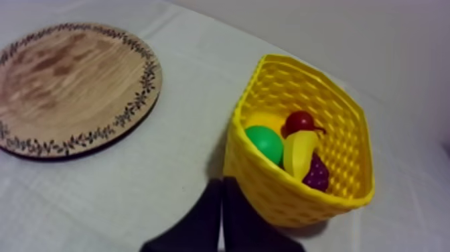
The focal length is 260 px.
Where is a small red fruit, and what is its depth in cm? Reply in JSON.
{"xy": [299, 120], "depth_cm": 37.0}
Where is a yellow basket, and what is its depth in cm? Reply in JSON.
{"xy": [288, 197], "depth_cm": 22.3}
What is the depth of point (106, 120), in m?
0.297
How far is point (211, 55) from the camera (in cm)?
48.1
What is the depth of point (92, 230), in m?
0.217
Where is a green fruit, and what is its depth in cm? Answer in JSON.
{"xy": [266, 142], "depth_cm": 29.8}
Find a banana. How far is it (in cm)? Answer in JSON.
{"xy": [299, 153], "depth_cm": 29.5}
